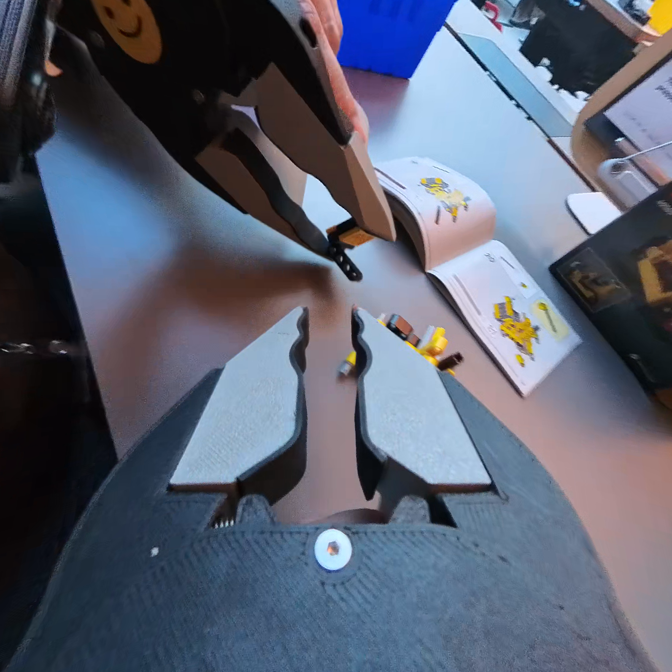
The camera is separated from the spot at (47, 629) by 4.3 cm.
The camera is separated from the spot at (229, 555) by 4.8 cm.
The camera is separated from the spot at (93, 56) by 13.0 cm.
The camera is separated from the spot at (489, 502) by 6.1 cm.
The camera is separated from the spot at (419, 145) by 33.5 cm.
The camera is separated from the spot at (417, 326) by 22.6 cm.
